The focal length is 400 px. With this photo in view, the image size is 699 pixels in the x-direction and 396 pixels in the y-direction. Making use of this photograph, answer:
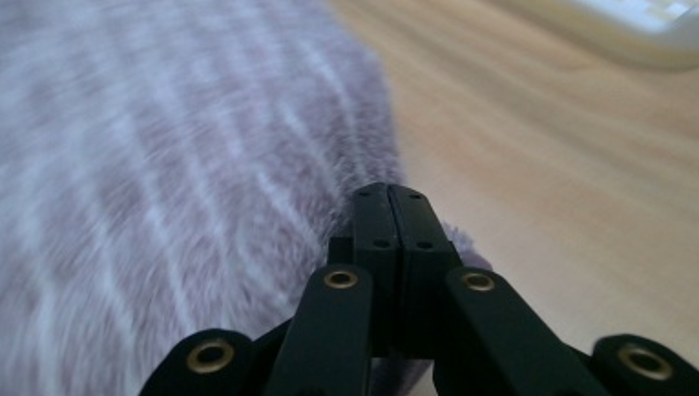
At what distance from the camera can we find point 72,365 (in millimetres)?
86

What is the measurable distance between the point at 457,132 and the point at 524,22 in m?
0.073

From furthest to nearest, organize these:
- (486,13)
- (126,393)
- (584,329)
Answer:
1. (486,13)
2. (584,329)
3. (126,393)

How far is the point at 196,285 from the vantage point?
0.096m

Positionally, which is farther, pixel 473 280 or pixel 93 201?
pixel 93 201

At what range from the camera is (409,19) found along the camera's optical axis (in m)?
0.170

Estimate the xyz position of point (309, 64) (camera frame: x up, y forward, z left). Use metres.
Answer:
(0.051, 0.153, 0.015)

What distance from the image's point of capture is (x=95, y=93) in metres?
0.140

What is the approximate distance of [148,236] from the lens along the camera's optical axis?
10.2 cm

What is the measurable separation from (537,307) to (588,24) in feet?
0.399

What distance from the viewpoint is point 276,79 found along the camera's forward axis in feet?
0.483

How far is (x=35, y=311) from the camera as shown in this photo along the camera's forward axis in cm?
9.2

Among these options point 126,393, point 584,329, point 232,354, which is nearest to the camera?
point 232,354

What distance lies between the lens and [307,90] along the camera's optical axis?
5.62 inches

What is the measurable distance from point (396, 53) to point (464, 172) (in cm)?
6.0

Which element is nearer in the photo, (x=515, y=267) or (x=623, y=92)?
(x=515, y=267)

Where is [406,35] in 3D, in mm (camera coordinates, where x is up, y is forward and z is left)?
(67, 165, -24)

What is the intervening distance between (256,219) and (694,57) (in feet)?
0.586

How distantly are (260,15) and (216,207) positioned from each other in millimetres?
101

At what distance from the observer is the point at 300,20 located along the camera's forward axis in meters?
0.169

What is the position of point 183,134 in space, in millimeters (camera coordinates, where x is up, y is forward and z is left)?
(21, 129, 54)

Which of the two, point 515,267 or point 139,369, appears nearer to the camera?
point 139,369

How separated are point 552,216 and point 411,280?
7.0 centimetres
